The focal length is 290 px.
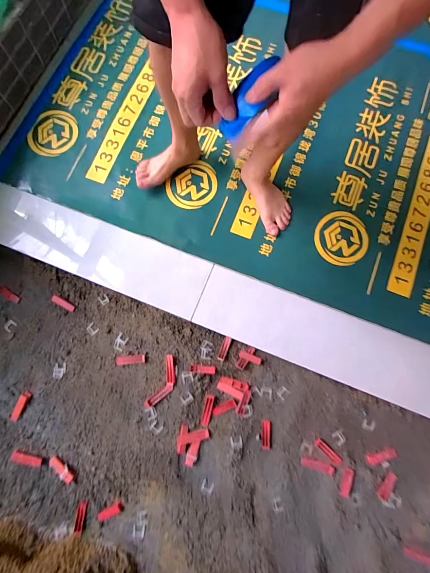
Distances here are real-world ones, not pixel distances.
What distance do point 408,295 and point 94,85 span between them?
1.22m

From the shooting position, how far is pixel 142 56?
1011 mm

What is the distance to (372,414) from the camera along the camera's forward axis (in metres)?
0.85

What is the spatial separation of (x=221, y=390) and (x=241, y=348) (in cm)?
14.0

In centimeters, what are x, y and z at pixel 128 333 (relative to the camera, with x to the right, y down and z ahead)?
(-26.3, 14.3, 87.8)

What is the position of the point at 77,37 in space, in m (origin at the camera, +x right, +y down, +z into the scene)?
(-0.493, -0.894, 1.035)

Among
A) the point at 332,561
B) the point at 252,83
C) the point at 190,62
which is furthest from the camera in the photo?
the point at 332,561

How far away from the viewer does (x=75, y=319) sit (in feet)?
2.91

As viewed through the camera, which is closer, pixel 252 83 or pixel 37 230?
pixel 252 83

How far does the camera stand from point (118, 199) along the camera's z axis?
901 millimetres

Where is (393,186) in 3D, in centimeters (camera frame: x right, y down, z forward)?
(56.3, -31.5, 91.0)

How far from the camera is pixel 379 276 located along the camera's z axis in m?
0.86

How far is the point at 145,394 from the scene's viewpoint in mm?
847

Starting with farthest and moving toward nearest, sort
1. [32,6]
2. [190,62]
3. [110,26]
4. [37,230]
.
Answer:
[37,230], [110,26], [32,6], [190,62]

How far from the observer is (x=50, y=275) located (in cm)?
90.4

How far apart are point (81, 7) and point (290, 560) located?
74.26 inches

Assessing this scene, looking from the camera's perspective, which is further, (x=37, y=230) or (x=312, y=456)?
(x=37, y=230)

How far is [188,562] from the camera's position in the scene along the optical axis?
77.9 centimetres

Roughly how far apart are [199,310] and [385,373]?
54.9 cm

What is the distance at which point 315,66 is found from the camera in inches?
13.20

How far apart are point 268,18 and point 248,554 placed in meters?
1.65

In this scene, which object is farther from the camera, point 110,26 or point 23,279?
point 110,26

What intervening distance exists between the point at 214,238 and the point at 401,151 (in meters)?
0.67
